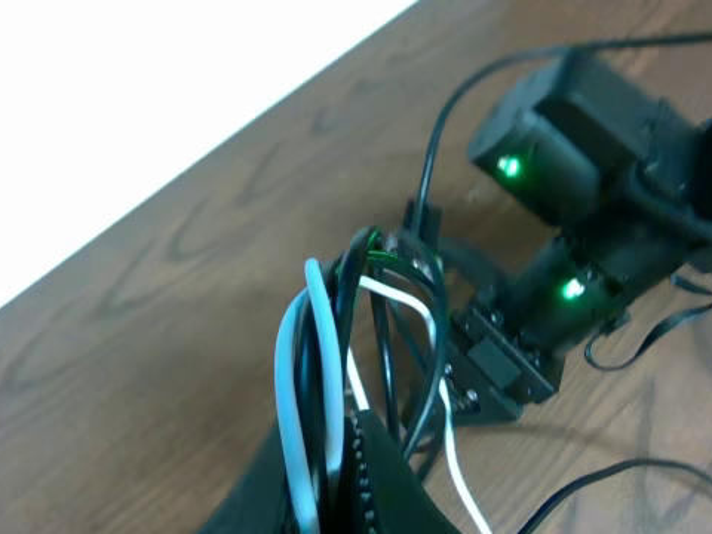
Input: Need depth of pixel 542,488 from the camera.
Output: 35.8 cm.
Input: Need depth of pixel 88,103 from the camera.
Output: 47.2 cm.
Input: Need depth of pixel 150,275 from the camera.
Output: 50.8 cm.
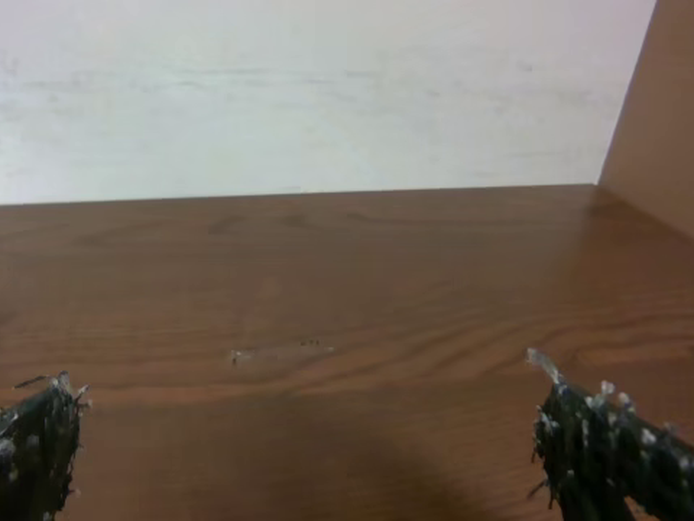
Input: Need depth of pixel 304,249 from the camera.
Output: 50.0 cm.
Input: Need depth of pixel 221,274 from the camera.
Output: 44.7 cm.
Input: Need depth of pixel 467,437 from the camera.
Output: 31.1 cm.
